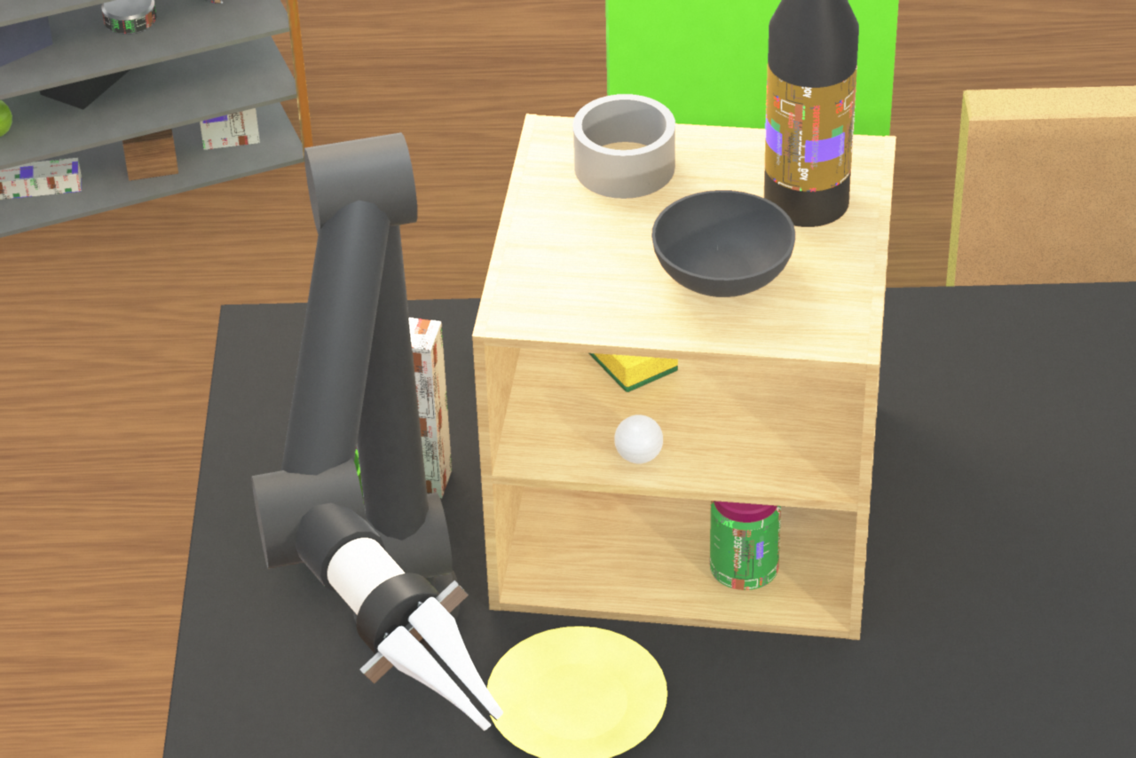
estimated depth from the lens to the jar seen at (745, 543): 2.47 metres
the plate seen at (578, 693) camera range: 2.44 metres
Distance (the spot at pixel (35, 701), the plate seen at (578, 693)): 1.47 metres
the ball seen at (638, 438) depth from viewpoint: 2.38 metres
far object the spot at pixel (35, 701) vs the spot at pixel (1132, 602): the spot at pixel (35, 701)
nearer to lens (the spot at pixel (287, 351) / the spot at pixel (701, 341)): the spot at pixel (701, 341)
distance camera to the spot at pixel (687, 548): 2.56 metres
